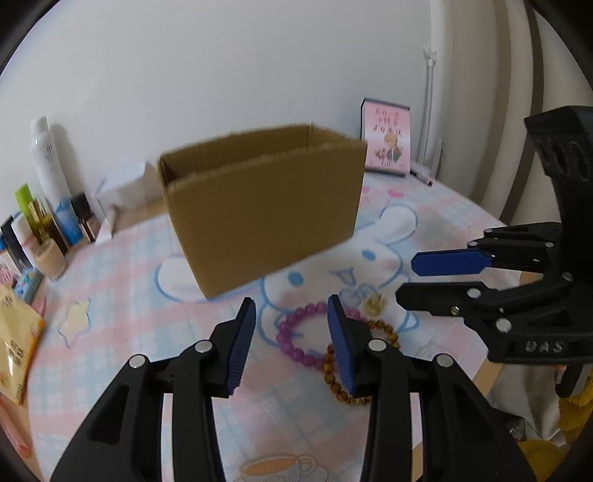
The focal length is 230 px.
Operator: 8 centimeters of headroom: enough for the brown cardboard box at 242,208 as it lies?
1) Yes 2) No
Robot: 2
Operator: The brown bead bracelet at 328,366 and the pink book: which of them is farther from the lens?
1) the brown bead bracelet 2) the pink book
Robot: 2
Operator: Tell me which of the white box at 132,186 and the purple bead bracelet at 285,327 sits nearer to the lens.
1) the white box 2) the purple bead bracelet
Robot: 2
